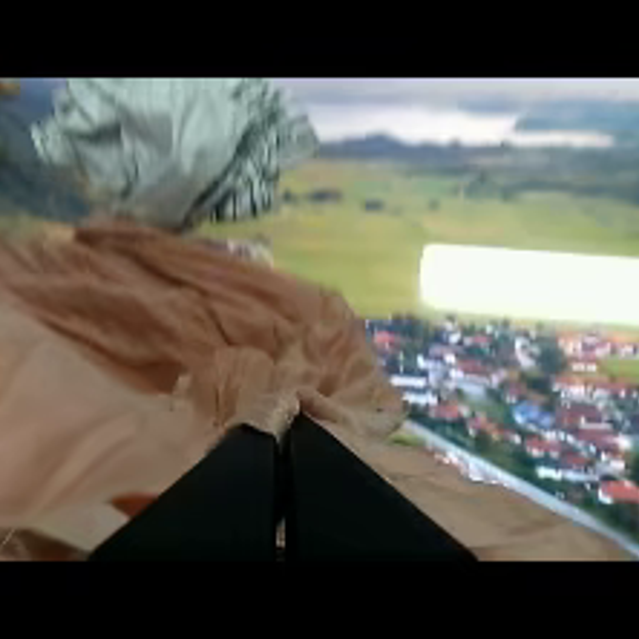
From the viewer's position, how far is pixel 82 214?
2.413 feet

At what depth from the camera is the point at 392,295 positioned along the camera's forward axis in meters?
0.667

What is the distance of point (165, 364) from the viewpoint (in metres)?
0.629

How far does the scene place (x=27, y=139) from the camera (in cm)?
80.0

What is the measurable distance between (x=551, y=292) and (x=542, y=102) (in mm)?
225

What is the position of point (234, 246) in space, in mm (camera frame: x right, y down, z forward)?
(-91, -79, 708)

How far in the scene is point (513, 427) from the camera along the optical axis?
607 mm

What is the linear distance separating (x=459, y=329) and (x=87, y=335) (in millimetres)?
357

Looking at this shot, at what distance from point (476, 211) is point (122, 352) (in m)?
0.382

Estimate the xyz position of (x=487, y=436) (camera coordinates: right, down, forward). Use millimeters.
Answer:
(153, 107, 608)

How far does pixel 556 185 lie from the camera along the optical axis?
27.35 inches

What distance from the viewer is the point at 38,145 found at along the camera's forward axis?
0.793 metres

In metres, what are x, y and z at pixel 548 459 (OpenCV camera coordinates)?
(0.202, 0.124, 0.593)

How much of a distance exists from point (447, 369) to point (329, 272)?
0.515 ft

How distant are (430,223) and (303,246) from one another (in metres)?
0.132

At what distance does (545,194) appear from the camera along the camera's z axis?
692 millimetres

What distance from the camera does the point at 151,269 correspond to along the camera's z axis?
0.689 metres

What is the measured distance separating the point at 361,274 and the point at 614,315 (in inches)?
9.37
